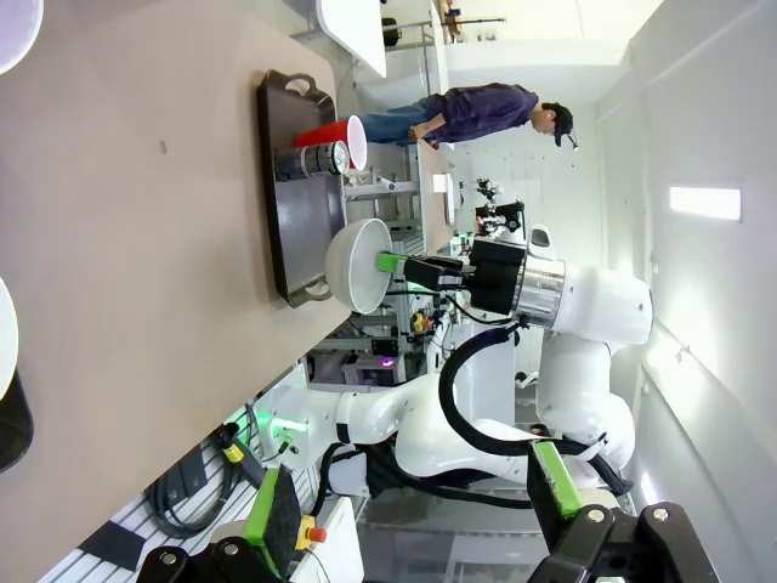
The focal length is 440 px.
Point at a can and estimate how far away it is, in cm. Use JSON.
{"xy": [322, 158], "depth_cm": 62.7}
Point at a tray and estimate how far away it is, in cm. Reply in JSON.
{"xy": [306, 209], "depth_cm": 78.9}
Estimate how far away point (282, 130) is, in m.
0.690
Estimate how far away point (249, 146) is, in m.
0.606
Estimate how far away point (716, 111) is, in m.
2.044
